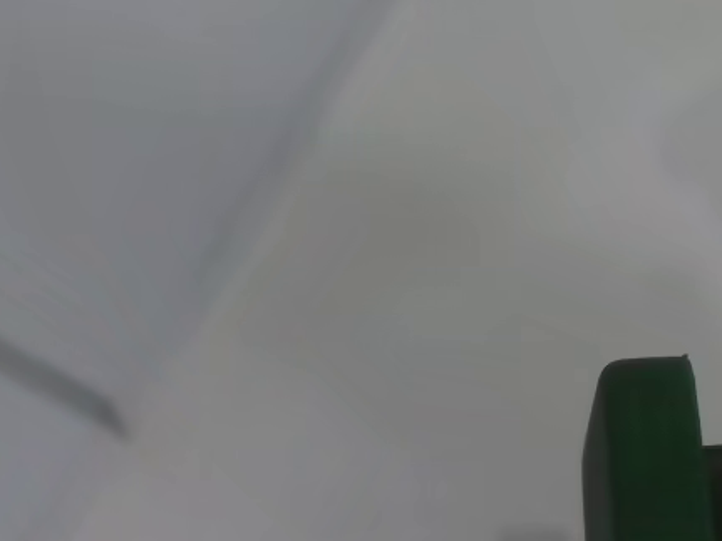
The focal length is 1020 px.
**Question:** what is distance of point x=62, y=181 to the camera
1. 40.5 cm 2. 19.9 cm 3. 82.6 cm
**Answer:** 1

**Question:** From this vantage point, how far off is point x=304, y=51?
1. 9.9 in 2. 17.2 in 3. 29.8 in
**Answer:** 2

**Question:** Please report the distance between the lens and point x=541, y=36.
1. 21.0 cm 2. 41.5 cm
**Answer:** 2

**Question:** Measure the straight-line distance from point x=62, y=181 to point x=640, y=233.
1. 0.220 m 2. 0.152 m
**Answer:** 1

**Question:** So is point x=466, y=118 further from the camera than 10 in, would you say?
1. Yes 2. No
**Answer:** 1

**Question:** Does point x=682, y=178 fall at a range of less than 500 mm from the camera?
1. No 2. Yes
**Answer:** 2

